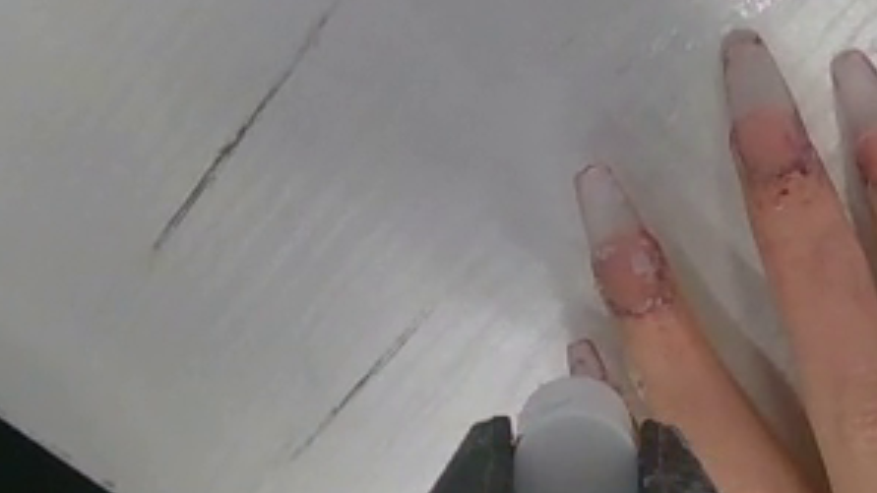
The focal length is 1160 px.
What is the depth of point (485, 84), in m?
0.179
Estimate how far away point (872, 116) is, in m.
0.176
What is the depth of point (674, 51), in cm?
17.8
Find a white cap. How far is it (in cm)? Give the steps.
Pixel: (577, 459)
Opposite edges: (515, 459), (636, 459)
Size in pixels = 636 − 515 = 121 px
Real size ≈ 1.4 cm
Depth = focal length × real size ÷ size in pixels = 1160 × 1.4 ÷ 121 = 13.4 cm
